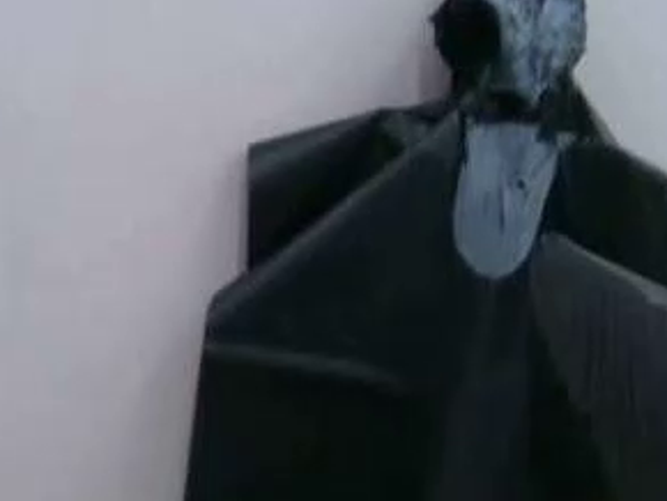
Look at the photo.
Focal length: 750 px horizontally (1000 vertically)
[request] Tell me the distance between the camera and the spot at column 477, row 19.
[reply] The camera sees the spot at column 477, row 19 at a depth of 407 mm.
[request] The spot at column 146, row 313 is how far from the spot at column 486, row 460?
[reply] A string stretched from the spot at column 486, row 460 to the spot at column 146, row 313 would measure 201 mm.
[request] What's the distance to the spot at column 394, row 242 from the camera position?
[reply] By my estimate, the spot at column 394, row 242 is 407 mm from the camera.
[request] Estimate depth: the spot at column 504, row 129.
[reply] The spot at column 504, row 129 has a depth from the camera of 401 mm.
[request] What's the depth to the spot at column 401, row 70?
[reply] The photo places the spot at column 401, row 70 at a depth of 428 mm.
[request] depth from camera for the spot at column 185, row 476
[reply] The camera sees the spot at column 185, row 476 at a depth of 434 mm.
